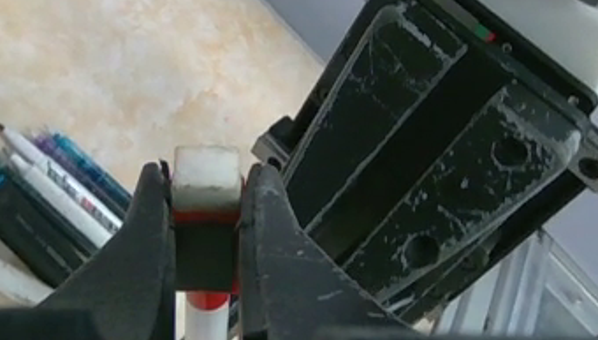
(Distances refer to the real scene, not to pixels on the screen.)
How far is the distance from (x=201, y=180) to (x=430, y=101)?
0.254 feet

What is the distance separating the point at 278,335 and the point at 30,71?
1.430ft

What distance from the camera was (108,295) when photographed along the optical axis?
3.35 inches

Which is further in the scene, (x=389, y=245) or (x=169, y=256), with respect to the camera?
(x=389, y=245)

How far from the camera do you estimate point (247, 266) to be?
0.347 feet

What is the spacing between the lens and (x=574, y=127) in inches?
7.06

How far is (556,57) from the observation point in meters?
0.189

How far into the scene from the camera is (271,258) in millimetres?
101

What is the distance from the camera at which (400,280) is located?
0.645ft

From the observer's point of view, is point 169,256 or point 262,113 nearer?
point 169,256

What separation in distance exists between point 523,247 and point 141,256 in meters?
0.673

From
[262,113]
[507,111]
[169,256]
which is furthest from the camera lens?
[262,113]

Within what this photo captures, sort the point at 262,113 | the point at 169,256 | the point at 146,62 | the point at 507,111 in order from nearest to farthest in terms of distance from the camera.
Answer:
the point at 169,256 < the point at 507,111 < the point at 146,62 < the point at 262,113

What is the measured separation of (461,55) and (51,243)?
11.97 inches

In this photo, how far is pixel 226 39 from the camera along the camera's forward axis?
59.6 cm

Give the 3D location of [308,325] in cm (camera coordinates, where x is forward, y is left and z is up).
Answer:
(7.8, -0.1, -1.5)

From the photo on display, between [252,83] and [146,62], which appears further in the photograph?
[252,83]

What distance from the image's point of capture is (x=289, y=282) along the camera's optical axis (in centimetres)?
9.2

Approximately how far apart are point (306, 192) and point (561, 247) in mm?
620

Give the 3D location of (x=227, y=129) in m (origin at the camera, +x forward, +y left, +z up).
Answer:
(0.560, 0.054, 0.030)

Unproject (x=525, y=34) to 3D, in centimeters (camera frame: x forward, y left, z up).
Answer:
(19.0, -5.5, 3.4)

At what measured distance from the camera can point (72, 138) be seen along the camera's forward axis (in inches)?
18.46

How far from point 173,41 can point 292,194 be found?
1.259 ft
